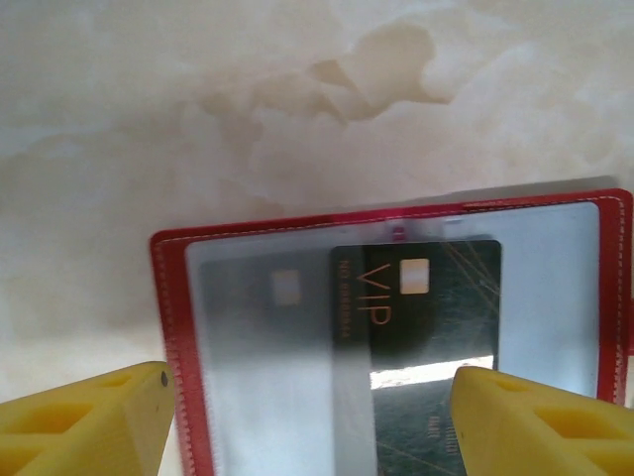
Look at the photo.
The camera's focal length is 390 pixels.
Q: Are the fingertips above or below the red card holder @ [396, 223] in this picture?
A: Below
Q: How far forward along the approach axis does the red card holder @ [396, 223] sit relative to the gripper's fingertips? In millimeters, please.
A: 51
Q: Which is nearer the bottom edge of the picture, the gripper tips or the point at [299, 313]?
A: The gripper tips
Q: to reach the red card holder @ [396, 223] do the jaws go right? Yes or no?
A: Yes
